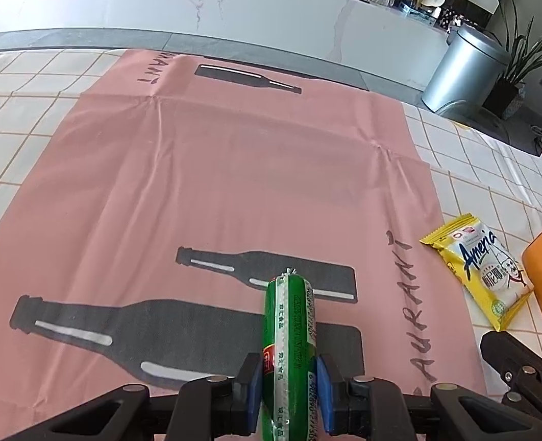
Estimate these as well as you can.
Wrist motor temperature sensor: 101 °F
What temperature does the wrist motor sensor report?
The wrist motor sensor reports a temperature of 101 °F.
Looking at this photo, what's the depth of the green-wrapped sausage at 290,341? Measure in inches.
5.5 inches
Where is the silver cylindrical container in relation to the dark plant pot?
The silver cylindrical container is next to the dark plant pot.
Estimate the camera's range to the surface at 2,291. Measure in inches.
6.0 inches
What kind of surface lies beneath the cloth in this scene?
The cloth lies on a white tiled surface.
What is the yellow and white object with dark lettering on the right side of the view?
A small snack packet.
